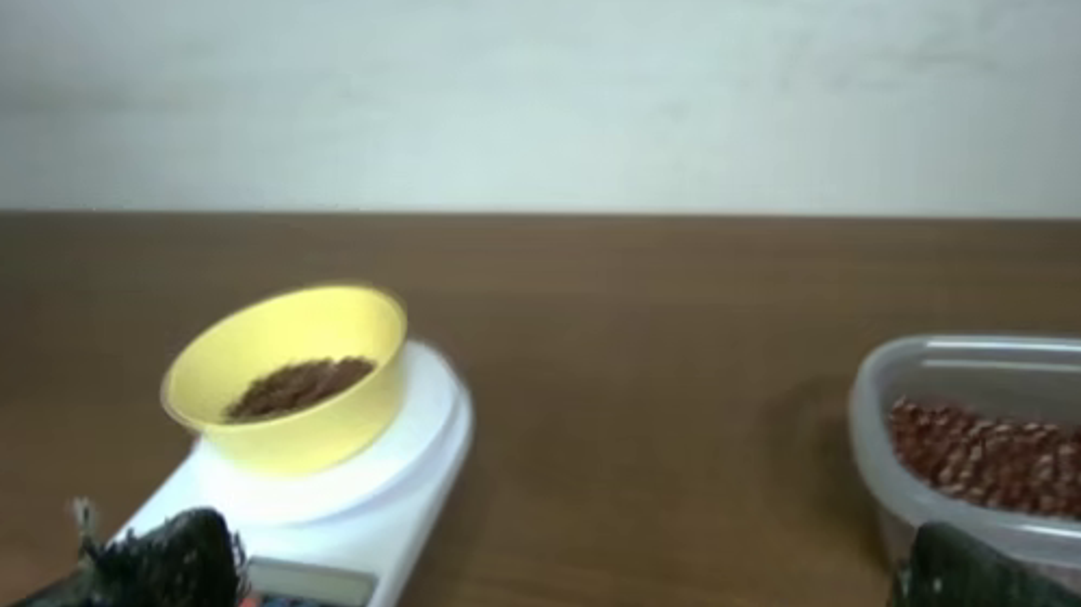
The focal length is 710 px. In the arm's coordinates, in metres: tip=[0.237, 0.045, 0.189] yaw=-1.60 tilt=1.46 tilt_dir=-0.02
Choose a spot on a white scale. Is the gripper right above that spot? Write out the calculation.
White scale: pixel (332, 525)
Where the gripper would land: below the picture
Gap right in the picture ≈ -0.137 m
Gap up in the picture ≈ 0.167 m
Picture right, in the arm's axes = (cos(yaw), sin(yaw)) = (cos(-1.60), sin(-1.60)) = (-0.029, -1.000)
Picture up, in the arm's axes = (-sin(yaw), cos(yaw)) = (1.000, -0.029)
Move = gap right · picture right + gap up · picture up = -0.137 · (-0.029, -1.000) + 0.167 · (1.000, -0.029) = (0.171, 0.132) m
New position = tip + move = (0.237, 0.045) + (0.171, 0.132) = (0.408, 0.177) m
Length of the move = √(0.171² + 0.132²) = 0.216 m
Lined up (within 0.02 m)? 0.216 ≥ 0.02, so no
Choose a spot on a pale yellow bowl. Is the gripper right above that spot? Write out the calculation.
Pale yellow bowl: pixel (317, 324)
Where the gripper would land: below the picture
Gap right in the picture ≈ -0.168 m
Gap up in the picture ≈ 0.282 m
Picture right, in the arm's axes = (cos(yaw), sin(yaw)) = (cos(-1.60), sin(-1.60)) = (-0.029, -1.000)
Picture up, in the arm's axes = (-sin(yaw), cos(yaw)) = (1.000, -0.029)
Move = gap right · picture right + gap up · picture up = -0.168 · (-0.029, -1.000) + 0.282 · (1.000, -0.029) = (0.287, 0.160) m
New position = tip + move = (0.237, 0.045) + (0.287, 0.160) = (0.524, 0.205) m
Length of the move = √(0.287² + 0.160²) = 0.329 m
Lined up (within 0.02 m)? 0.329 ≥ 0.02, so no
